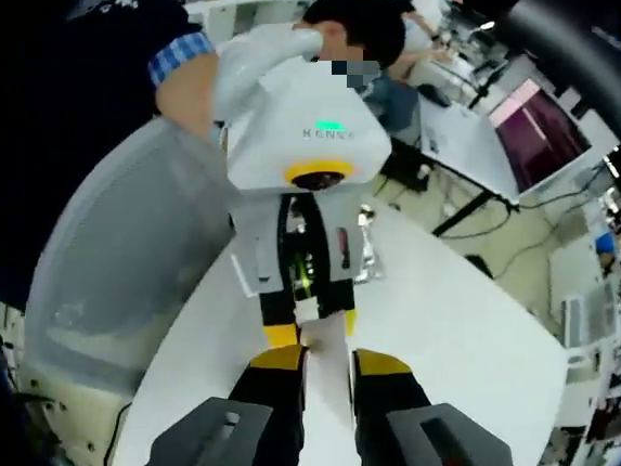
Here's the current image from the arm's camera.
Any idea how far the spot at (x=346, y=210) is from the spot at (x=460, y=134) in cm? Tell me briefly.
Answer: Estimated: 45.8 cm.
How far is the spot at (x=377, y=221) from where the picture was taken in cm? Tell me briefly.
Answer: 41.0 cm, roughly.
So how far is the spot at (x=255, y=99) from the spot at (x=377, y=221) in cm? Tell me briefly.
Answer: It's about 36.5 cm.
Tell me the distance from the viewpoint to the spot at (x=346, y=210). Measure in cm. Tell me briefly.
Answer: 14.5 cm, roughly.
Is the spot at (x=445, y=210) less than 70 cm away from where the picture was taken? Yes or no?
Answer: no
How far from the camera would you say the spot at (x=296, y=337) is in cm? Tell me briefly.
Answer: 13.6 cm from the camera.
